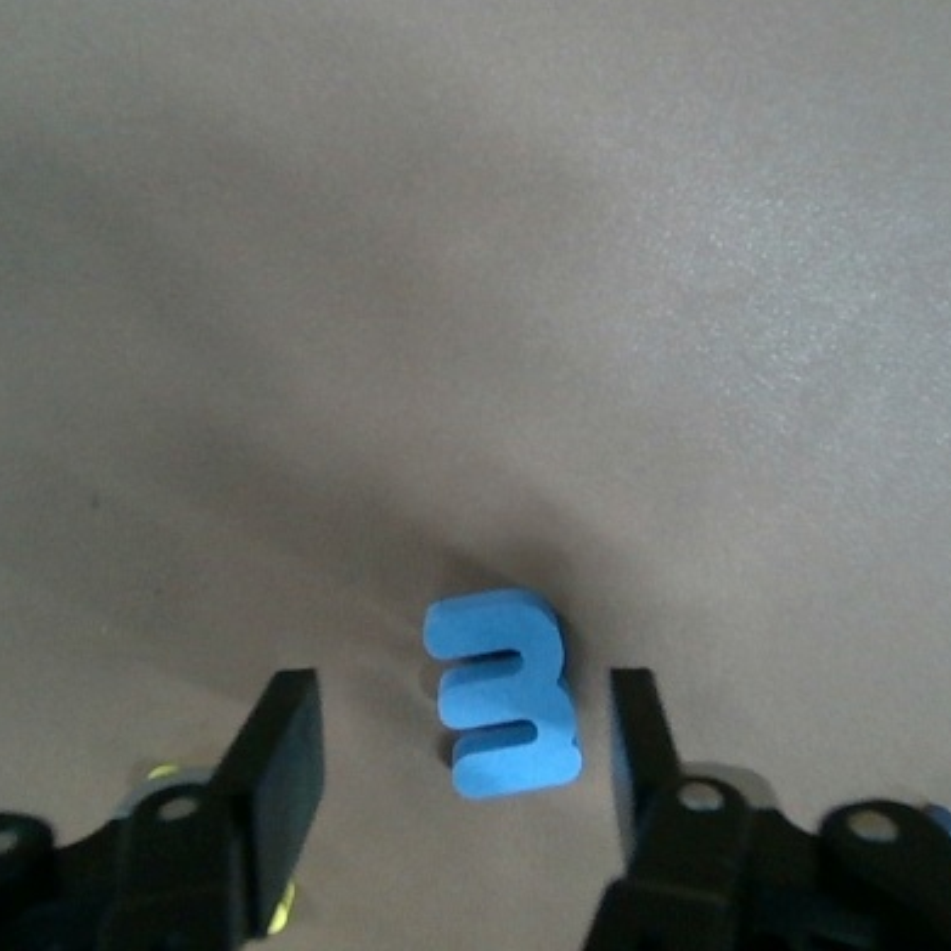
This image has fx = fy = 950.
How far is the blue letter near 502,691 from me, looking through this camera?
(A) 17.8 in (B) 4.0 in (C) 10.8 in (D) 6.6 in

(D) 6.6 in

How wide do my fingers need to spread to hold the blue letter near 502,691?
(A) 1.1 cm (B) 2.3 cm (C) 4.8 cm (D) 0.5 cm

(B) 2.3 cm

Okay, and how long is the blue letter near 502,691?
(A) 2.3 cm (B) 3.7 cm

(B) 3.7 cm

